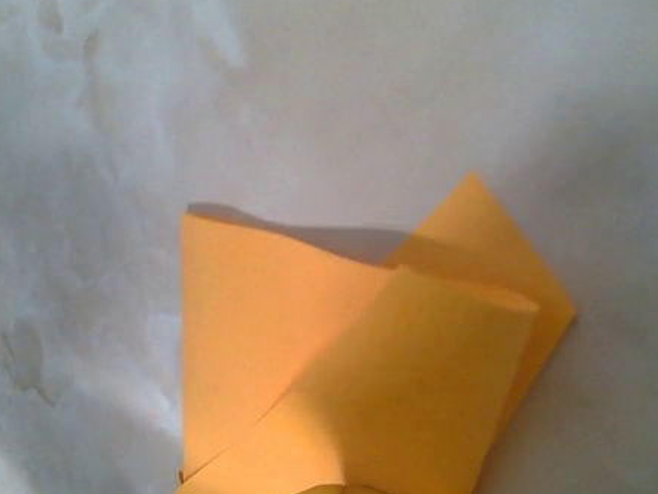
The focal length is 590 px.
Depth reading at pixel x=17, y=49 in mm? 165
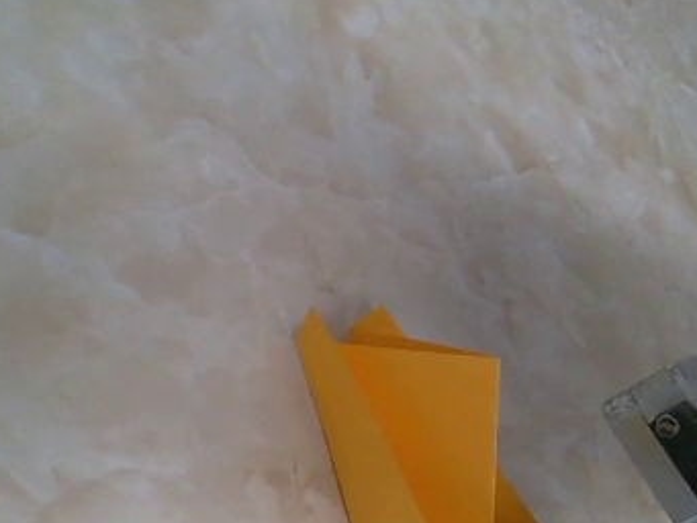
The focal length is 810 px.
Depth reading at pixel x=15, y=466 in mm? 206
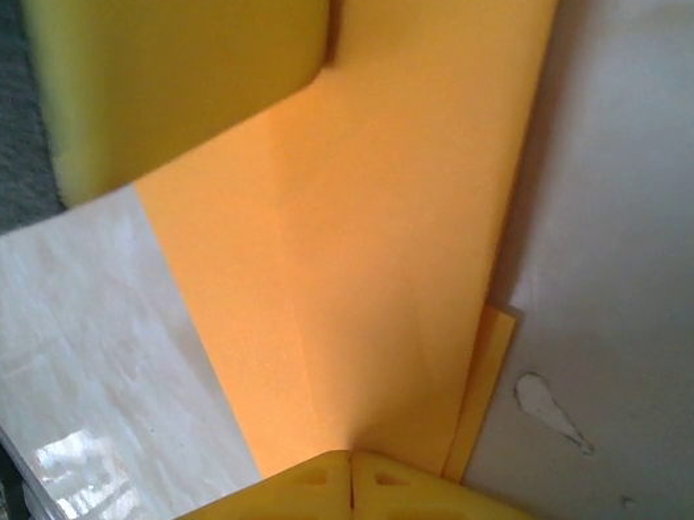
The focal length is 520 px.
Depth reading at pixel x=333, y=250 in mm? 83
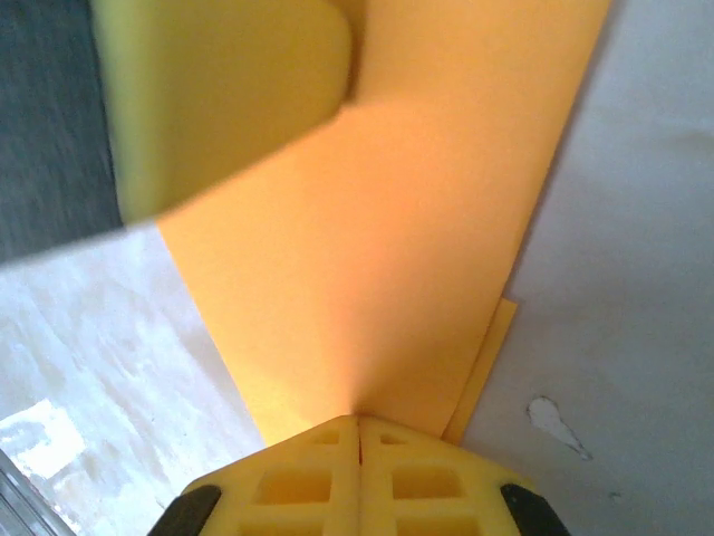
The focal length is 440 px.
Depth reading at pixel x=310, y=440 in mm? 79
